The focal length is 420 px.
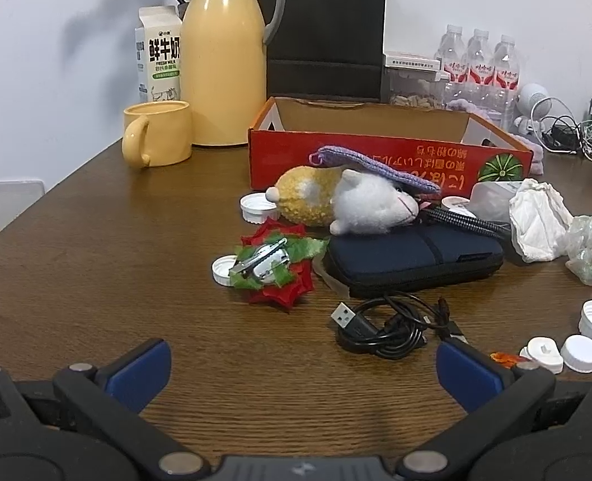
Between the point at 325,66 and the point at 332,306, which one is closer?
the point at 332,306

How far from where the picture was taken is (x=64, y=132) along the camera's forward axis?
34.90 inches

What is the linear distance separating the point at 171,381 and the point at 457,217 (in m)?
0.251

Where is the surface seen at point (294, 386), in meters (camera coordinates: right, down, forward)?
(-0.001, 0.081, 0.222)

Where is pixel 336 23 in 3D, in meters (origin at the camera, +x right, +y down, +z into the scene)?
(0.070, -0.390, 0.675)

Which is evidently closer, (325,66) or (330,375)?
(330,375)

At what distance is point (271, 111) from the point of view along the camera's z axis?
578 mm

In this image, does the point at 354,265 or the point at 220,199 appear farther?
the point at 220,199

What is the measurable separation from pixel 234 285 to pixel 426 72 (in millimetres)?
579

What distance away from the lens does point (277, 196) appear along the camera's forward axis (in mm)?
364

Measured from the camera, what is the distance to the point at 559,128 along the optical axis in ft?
2.566

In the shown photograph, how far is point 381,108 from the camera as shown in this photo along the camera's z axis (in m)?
0.627

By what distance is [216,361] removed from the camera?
0.237 m

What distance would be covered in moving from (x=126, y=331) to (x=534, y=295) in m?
0.308

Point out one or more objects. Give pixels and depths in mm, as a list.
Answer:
- red artificial flower (274,265): 271 mm
- yellow mug (156,134): 523 mm
- milk carton (159,53): 646 mm
- plush toy (341,201): 304 mm
- yellow thermos jug (224,56): 565 mm

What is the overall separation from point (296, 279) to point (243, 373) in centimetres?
7.3

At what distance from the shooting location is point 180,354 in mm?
241

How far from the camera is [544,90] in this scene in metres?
0.749
